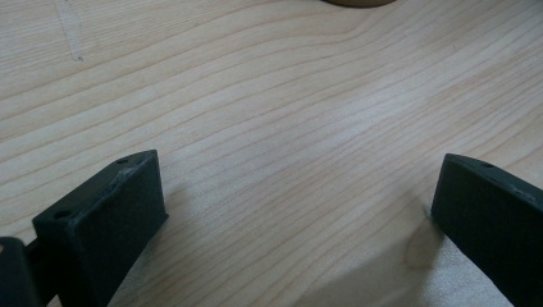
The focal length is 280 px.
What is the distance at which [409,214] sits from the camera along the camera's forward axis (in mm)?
97

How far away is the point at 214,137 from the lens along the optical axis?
10.9cm

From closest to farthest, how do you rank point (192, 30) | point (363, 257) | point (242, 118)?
point (363, 257) < point (242, 118) < point (192, 30)

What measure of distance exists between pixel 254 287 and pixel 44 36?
0.485 feet

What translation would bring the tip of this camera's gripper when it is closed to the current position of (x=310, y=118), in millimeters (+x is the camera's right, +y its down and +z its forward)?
(6, -21, 0)

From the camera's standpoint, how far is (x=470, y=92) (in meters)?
0.119

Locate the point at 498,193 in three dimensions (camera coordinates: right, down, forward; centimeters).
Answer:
(5.1, 0.9, 6.2)

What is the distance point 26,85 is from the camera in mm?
119

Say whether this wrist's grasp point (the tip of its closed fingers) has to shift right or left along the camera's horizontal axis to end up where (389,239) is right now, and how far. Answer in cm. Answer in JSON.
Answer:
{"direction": "right", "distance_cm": 3.0}

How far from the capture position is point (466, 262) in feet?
0.299

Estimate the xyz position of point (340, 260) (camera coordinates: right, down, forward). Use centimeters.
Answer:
(2.3, 3.5, 9.1)

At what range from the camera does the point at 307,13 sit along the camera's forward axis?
0.138 m

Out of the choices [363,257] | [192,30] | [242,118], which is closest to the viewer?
[363,257]

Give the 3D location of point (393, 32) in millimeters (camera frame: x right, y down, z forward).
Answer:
(60, -58, 133)

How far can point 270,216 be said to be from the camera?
0.316 ft

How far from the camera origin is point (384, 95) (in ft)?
0.387

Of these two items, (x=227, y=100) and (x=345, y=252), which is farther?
(x=227, y=100)

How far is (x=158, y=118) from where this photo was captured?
0.368 feet

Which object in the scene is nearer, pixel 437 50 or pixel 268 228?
pixel 268 228

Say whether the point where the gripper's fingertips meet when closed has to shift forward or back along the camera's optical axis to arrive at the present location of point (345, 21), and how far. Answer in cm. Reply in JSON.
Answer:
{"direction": "forward", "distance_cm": 2.4}

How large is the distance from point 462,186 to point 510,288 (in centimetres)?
2.4

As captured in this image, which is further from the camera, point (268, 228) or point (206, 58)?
point (206, 58)

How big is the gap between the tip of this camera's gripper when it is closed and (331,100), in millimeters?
33

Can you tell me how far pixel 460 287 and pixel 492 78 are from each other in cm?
9.2

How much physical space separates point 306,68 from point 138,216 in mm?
90

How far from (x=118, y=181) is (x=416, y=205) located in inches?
3.75

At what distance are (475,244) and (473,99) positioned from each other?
7.5cm
